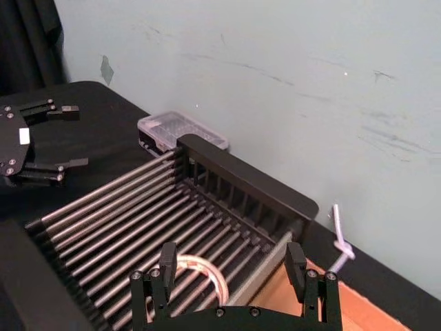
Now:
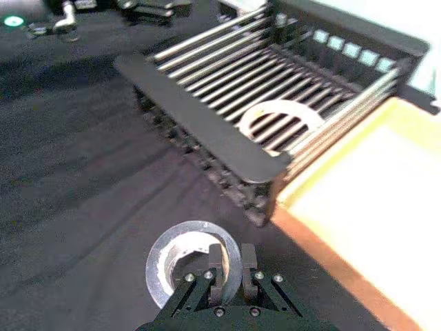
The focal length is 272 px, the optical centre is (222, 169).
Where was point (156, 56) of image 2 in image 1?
[43, 219]
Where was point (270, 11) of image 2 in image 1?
[181, 153]
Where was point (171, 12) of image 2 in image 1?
[62, 175]
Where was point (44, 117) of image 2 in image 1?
out of view
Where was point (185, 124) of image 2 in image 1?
out of view
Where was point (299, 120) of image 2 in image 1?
[206, 276]
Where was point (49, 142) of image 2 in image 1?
out of view
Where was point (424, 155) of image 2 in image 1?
hidden
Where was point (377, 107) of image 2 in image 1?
[280, 265]
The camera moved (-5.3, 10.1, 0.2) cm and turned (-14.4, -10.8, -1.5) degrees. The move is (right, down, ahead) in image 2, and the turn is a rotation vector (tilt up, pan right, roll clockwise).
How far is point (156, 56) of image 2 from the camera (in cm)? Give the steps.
In image 1: (43, 219)
Lens distortion: small
Corrected for the turn = (43, 219) rotated by (14.4, 10.8, 1.5) degrees = (110, 145)
Parallax in y = 145 - 56 = 89 px
Pixels from centre = 145 - 169 = -24 px
Depth = (focal length * move down - pixels from centre * move ahead) / parallax = (272 * 10.1 - (-24) * 0.2) / 89 = (2747.2 - (-4.8)) / 89 = 2752 / 89 = 30.9 cm
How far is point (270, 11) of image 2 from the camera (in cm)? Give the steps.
In image 1: (181, 153)
Lens distortion: small
Corrected for the turn = (181, 153) rotated by (14.4, 10.8, 1.5) degrees = (234, 82)
Parallax in y = 82 - 11 = 71 px
Pixels from centre = 82 - 169 = -87 px
Depth = (focal length * move down - pixels from centre * move ahead) / parallax = (272 * 10.1 - (-87) * 0.2) / 71 = (2747.2 - (-17.4)) / 71 = 2764.6 / 71 = 38.9 cm
